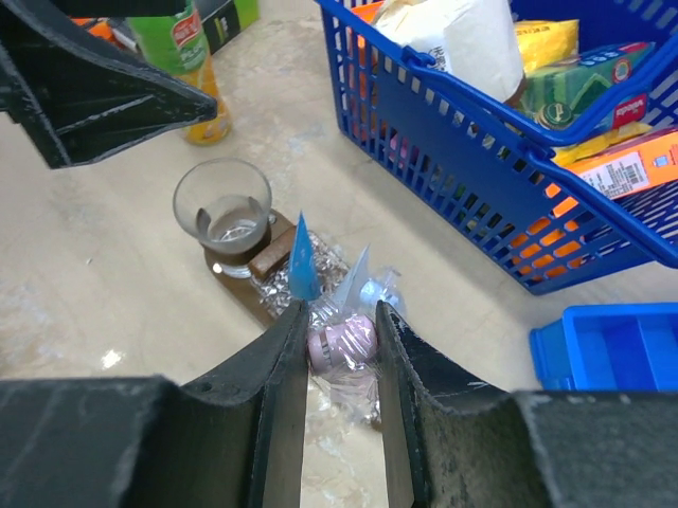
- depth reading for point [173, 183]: 0.506 m
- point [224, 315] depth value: 0.450 m
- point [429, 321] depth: 0.460 m
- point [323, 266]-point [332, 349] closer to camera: point [332, 349]
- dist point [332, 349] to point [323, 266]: 0.260 m
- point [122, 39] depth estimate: 0.531 m
